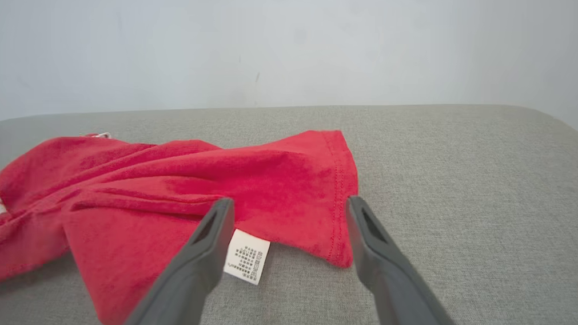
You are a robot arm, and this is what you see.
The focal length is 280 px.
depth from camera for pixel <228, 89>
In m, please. 0.649 metres
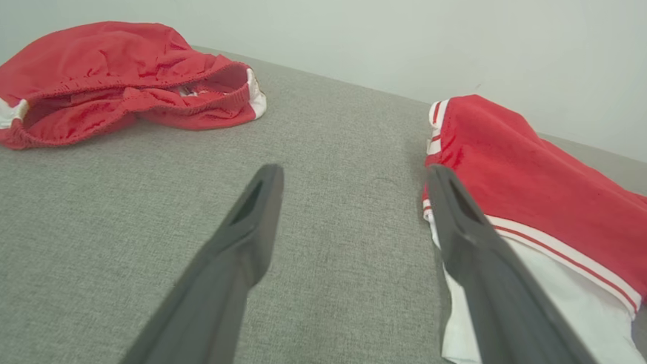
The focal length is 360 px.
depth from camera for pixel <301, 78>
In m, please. 0.468 metres
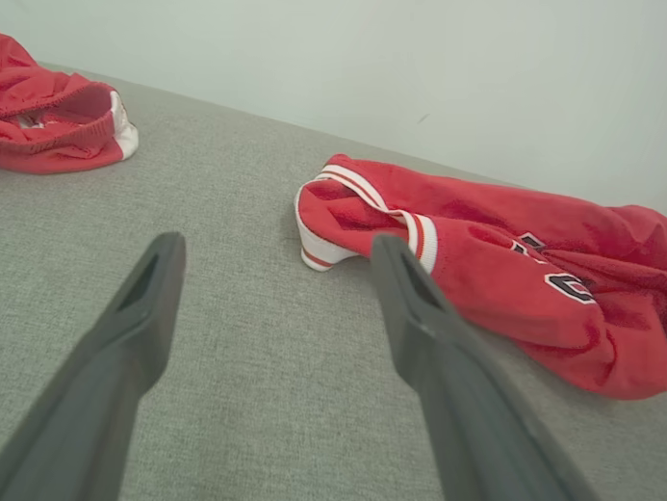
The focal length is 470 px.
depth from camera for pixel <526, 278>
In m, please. 0.274 metres
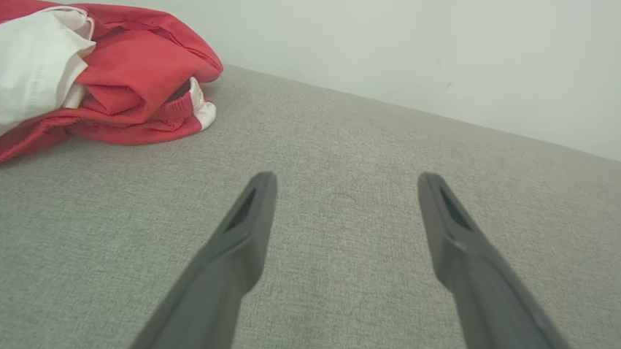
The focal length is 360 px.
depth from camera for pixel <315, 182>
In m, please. 0.290 metres
